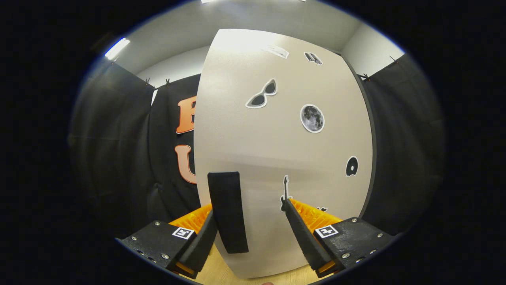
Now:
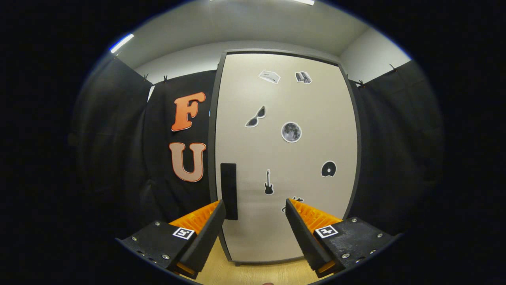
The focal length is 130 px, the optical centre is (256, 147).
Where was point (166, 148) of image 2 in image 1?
[172, 151]
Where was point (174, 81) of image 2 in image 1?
[177, 83]
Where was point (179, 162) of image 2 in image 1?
[185, 164]
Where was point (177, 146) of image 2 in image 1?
[182, 148]
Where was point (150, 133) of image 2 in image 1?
[155, 136]
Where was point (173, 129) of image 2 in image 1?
[178, 131]
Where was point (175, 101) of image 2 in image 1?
[179, 103]
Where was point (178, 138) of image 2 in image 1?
[183, 140]
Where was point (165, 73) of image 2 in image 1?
[167, 76]
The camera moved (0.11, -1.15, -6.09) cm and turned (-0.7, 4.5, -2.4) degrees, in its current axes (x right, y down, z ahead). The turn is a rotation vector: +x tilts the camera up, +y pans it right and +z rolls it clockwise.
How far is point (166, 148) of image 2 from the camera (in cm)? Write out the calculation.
Match in image 1: (172, 151)
Lens distortion: too large to triangulate
Depth by eye ≈ 89.2 cm
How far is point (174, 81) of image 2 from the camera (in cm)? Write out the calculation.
Match in image 1: (177, 83)
Lens distortion: too large to triangulate
Depth by eye ≈ 90.3 cm
